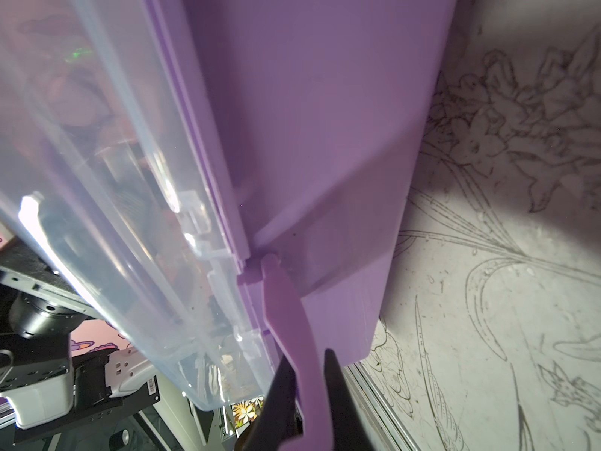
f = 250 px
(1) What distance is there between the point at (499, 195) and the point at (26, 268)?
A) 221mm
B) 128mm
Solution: A)
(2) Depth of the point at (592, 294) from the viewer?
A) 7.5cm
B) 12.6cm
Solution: A)
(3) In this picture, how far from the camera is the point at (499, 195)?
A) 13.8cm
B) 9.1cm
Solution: B)
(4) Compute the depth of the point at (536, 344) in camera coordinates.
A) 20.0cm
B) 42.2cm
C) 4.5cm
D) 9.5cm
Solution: D)
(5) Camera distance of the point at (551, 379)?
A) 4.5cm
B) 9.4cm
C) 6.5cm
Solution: B)
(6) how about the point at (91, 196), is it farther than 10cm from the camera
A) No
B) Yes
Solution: A)
